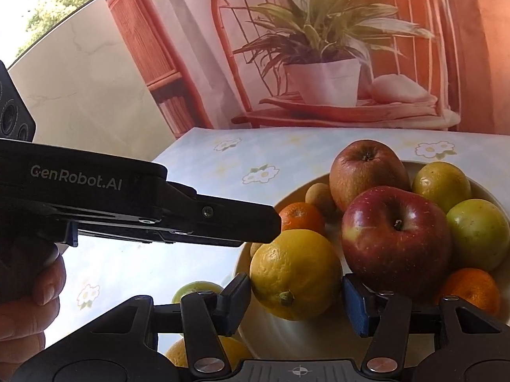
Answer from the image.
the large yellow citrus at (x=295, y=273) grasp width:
0.042m
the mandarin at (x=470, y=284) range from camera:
0.130m
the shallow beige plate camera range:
0.170m
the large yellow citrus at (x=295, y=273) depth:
0.124m
